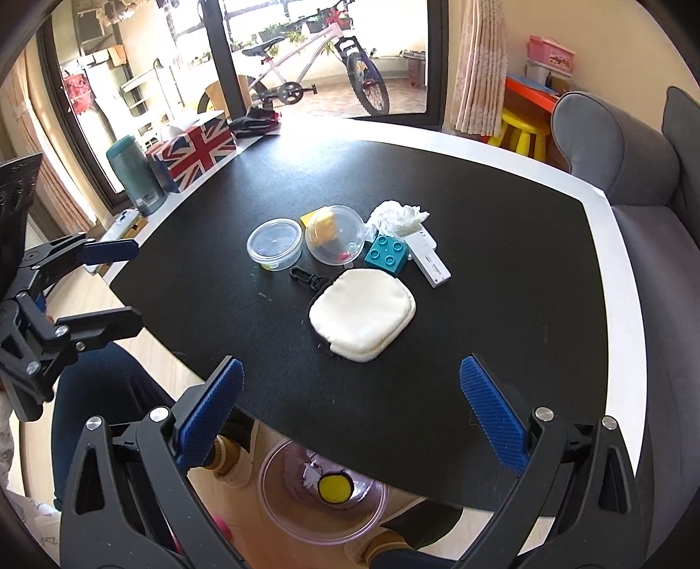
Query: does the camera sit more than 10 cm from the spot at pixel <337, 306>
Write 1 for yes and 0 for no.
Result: 1
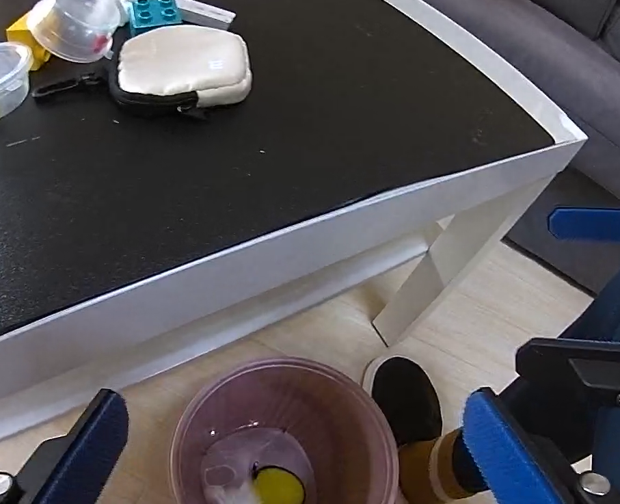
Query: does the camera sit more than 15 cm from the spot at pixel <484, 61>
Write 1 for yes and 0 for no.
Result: 1
